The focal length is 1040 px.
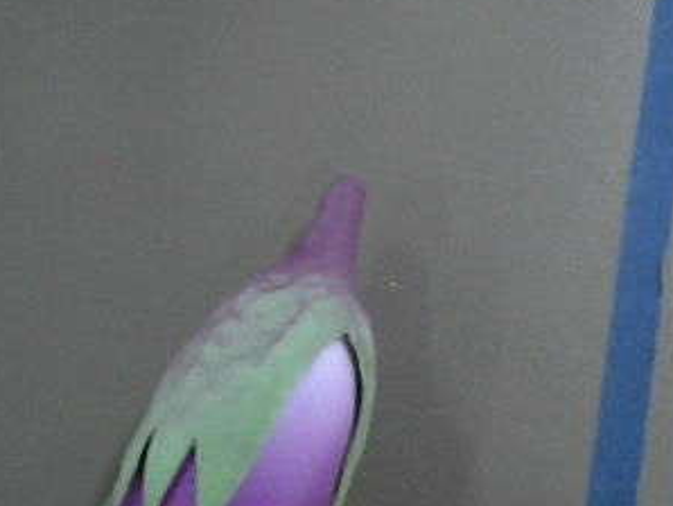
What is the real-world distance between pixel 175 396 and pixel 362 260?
55 mm

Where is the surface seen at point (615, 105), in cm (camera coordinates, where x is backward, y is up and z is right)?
(-22.0, 3.1, 5.8)

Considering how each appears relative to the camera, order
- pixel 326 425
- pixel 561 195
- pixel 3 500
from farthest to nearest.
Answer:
pixel 561 195
pixel 3 500
pixel 326 425

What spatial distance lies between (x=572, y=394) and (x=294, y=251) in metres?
0.060

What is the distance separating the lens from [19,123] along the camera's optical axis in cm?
21.5

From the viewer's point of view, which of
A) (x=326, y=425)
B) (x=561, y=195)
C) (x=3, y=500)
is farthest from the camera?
(x=561, y=195)

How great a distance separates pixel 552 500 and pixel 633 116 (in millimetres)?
82

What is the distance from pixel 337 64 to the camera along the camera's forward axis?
221mm

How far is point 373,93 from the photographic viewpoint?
0.718 feet

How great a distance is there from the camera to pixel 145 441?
0.168 metres

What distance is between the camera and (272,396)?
161mm

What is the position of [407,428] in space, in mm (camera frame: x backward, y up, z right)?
(-196, -33, 14)

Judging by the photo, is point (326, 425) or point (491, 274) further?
point (491, 274)

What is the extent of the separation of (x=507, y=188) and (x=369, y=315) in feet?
0.127

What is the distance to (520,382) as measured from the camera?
0.199 m

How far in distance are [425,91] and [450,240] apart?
0.108 ft

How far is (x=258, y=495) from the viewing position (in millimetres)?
158

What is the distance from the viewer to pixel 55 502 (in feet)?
0.629

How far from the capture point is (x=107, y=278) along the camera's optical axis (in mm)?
205

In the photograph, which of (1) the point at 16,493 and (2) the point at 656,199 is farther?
(2) the point at 656,199

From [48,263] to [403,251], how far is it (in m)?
0.070

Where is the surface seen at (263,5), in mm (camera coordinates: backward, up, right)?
(-225, 52, -15)
